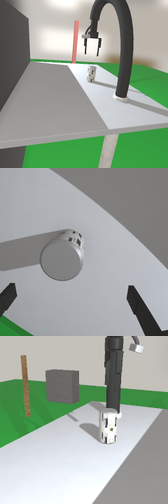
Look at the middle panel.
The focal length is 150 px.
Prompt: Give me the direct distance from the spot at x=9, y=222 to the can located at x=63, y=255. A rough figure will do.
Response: around 20 centimeters

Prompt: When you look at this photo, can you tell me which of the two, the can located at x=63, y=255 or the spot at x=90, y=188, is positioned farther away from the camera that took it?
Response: the spot at x=90, y=188

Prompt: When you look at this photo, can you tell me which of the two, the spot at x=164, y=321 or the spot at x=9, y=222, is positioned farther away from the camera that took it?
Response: the spot at x=164, y=321

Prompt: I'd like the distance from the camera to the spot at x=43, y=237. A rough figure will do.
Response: around 33 centimeters

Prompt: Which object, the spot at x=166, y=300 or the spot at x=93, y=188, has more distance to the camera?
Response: the spot at x=166, y=300

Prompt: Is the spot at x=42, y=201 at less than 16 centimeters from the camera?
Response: no

